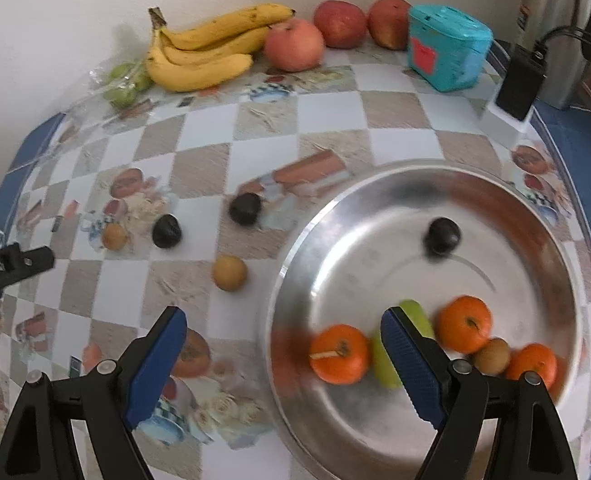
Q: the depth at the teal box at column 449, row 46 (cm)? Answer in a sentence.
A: The range from the camera to the teal box at column 449, row 46 is 19.8 cm.
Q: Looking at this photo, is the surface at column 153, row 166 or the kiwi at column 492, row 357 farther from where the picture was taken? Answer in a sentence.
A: Of the surface at column 153, row 166 and the kiwi at column 492, row 357, the camera is farther from the surface at column 153, row 166.
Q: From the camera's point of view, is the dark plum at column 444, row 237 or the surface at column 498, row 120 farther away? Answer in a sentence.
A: Depth comparison of the surface at column 498, row 120 and the dark plum at column 444, row 237: the farther is the surface at column 498, row 120.
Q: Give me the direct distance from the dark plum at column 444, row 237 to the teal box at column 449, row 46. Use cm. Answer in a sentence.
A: Measured in 3D, the distance from the dark plum at column 444, row 237 to the teal box at column 449, row 46 is 20.0 cm.
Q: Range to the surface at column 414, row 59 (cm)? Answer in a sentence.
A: The distance between the lens and the surface at column 414, row 59 is 25.7 cm.
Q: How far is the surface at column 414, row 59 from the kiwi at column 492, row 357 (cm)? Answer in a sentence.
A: The estimated distance from the kiwi at column 492, row 357 to the surface at column 414, row 59 is 31.3 cm.
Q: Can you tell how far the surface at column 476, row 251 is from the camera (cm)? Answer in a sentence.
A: The surface at column 476, row 251 appears at a camera distance of 18.3 cm.
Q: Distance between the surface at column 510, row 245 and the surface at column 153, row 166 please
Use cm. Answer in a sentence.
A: Going straight from the surface at column 510, row 245 to the surface at column 153, row 166 covers 35.5 cm.
